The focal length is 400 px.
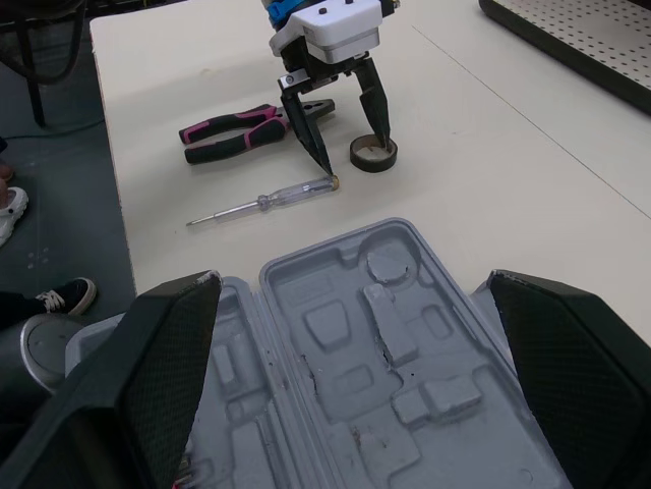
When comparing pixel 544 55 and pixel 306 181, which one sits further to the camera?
pixel 544 55

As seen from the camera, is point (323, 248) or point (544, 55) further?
point (544, 55)

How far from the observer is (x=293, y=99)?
1.064ft

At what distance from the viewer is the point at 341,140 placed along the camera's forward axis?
0.384 m

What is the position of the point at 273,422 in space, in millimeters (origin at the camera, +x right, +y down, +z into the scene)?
(-30, 96, 220)

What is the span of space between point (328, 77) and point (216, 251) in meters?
0.163

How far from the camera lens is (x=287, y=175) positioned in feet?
1.183

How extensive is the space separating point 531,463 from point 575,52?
1.389 feet

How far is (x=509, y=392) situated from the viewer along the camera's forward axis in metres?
0.231

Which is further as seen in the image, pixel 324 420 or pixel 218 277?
pixel 324 420

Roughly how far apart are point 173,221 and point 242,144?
0.097 metres

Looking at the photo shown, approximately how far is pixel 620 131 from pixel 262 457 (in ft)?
1.382

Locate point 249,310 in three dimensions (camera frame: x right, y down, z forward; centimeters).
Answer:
(-5.0, 3.9, 25.6)

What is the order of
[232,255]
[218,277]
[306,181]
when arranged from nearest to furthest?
[218,277] < [232,255] < [306,181]

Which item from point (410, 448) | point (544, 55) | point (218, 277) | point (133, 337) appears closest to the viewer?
point (133, 337)

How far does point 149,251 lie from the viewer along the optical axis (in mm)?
318

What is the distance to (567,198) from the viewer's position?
13.07 inches

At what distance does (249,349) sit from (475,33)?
0.478 metres

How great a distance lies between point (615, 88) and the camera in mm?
399

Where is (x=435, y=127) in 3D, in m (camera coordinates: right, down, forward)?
(0.108, -0.120, 0.390)

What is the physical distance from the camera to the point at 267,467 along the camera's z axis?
20.6cm

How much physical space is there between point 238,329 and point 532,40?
476mm

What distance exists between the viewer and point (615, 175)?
34.4 centimetres
